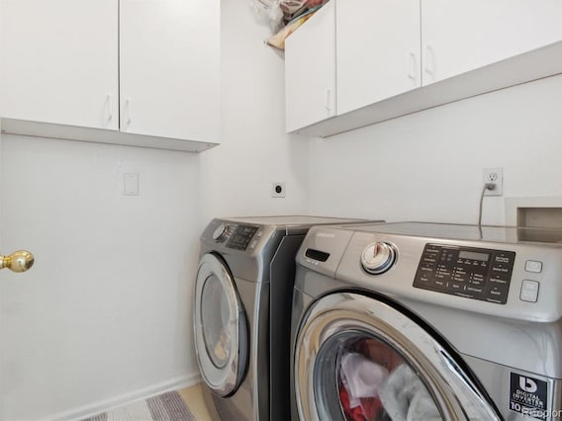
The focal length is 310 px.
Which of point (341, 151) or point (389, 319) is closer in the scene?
point (389, 319)

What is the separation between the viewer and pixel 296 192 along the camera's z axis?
2256 millimetres

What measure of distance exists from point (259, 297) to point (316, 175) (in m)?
1.27

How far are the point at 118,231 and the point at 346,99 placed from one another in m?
1.37

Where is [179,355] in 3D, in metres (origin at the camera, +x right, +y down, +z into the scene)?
(-0.60, 0.85, 1.80)

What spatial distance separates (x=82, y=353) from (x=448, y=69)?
2.08 m

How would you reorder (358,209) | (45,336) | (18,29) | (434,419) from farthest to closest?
(358,209), (45,336), (18,29), (434,419)

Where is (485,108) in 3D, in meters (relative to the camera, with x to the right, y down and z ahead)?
(0.86, -0.43, 1.35)

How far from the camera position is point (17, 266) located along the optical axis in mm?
684

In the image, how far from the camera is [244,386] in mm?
1205

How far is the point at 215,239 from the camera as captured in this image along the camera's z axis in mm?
1475

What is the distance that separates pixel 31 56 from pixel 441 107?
1.75 m

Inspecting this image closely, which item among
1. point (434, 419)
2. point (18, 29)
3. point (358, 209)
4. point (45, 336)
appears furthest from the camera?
point (358, 209)

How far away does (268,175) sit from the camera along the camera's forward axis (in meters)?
2.13

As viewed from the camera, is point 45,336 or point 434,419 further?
point 45,336

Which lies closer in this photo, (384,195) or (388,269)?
(388,269)

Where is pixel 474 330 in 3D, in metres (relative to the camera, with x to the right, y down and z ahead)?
(0.37, 0.23, 0.62)

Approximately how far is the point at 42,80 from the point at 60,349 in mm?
1240

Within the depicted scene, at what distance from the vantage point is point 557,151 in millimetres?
1168

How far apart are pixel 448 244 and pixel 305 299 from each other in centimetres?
47

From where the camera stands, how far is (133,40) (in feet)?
4.43

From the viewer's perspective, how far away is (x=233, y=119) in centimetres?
198

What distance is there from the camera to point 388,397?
2.76ft
